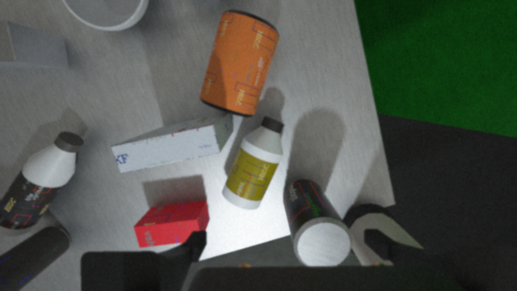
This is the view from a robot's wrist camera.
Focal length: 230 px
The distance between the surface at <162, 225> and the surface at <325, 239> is 8.5 inches.
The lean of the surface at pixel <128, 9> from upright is 89°.
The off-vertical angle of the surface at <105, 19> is 41°.
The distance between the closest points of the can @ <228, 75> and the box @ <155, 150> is 0.3 inches.
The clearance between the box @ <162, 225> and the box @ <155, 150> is 3.9 inches.
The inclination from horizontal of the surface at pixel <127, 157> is 0°.
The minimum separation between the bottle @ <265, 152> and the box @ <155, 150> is 0.7 inches.
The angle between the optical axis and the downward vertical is 13°.
